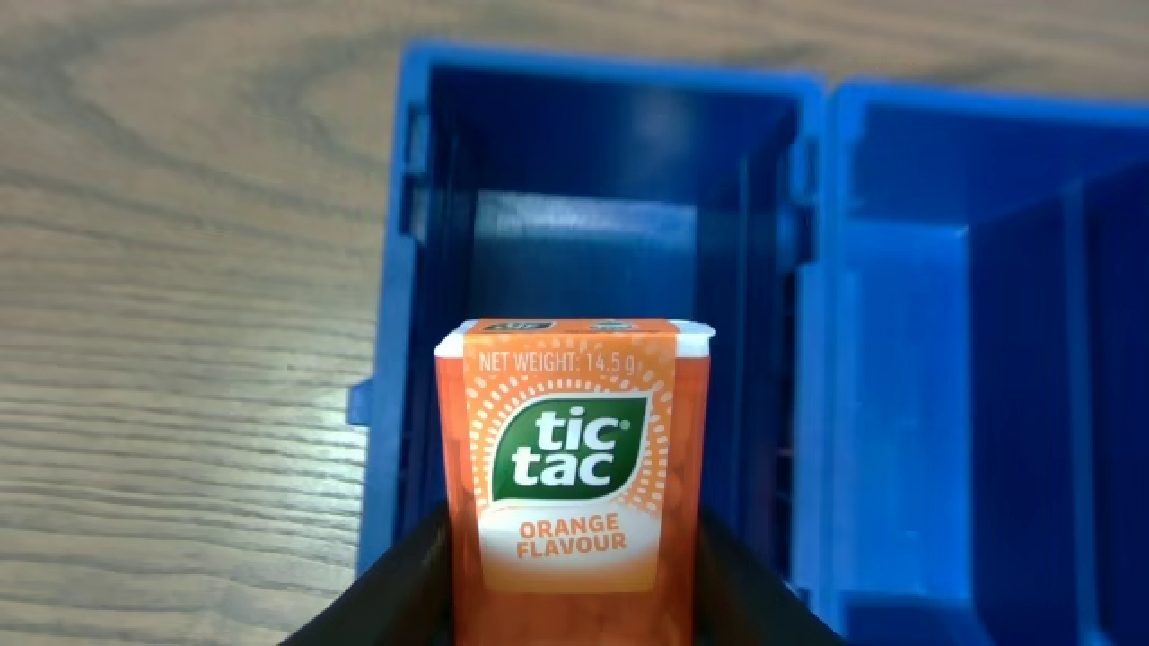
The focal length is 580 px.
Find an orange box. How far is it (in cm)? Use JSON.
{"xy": [571, 395], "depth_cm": 7.6}
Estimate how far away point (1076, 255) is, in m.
0.168
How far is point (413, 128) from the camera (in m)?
0.132
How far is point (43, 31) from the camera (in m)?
0.215
